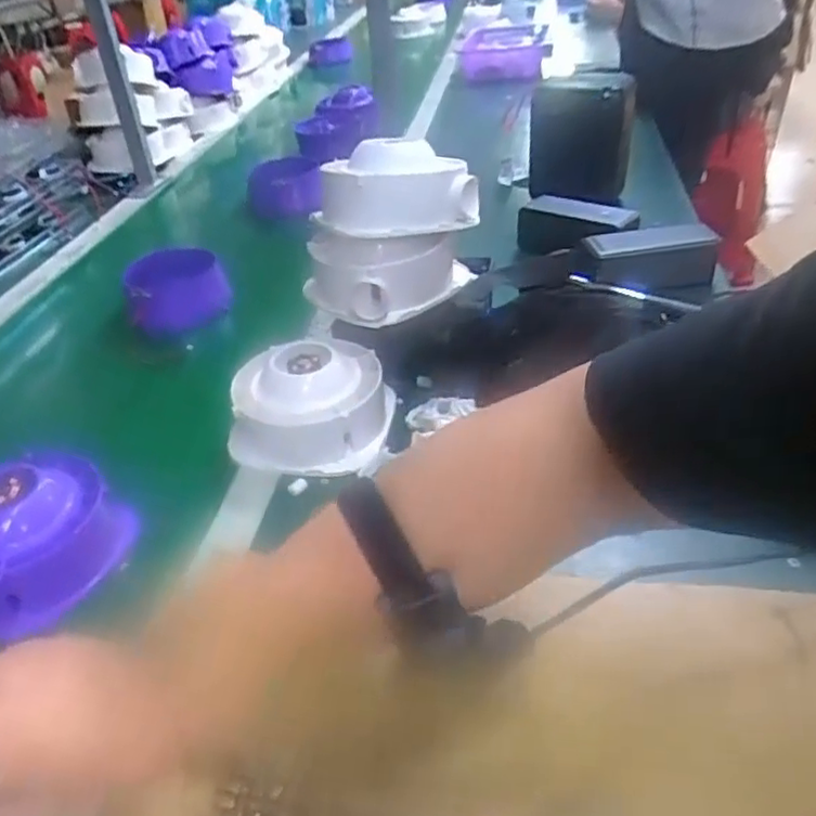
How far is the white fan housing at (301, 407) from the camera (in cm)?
58.8
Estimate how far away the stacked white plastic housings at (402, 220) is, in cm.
60.4
